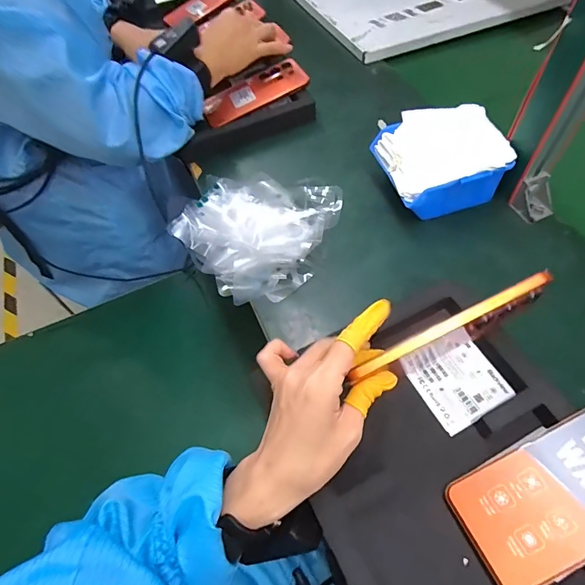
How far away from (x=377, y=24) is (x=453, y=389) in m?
0.679

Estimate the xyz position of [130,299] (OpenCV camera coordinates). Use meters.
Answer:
(-0.300, 0.013, 0.750)

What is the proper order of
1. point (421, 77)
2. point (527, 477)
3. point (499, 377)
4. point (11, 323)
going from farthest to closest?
point (11, 323) > point (421, 77) > point (499, 377) > point (527, 477)

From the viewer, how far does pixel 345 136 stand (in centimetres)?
60.6

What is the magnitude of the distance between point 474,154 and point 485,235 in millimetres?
96

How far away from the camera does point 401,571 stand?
11.40 inches

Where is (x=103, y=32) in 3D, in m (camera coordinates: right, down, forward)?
(-0.295, -0.406, 0.630)

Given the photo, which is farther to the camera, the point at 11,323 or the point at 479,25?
the point at 11,323

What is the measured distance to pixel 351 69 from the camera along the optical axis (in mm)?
675

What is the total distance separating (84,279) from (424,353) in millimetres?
724

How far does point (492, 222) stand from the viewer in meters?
0.495

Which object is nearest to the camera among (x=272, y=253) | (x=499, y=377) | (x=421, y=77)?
(x=499, y=377)

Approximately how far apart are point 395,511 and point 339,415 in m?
0.095

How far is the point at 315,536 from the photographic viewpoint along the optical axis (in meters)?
0.306

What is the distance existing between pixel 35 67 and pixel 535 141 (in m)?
0.572

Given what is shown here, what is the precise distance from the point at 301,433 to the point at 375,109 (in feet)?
1.772

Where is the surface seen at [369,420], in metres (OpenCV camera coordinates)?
(0.066, 0.109, 0.343)

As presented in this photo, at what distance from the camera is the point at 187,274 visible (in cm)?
78.1

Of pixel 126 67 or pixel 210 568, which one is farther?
pixel 126 67

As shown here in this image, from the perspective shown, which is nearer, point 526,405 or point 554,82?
point 526,405

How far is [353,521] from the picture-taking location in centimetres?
30.2

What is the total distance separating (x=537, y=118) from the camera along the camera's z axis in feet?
1.409

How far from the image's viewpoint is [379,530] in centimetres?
30.3
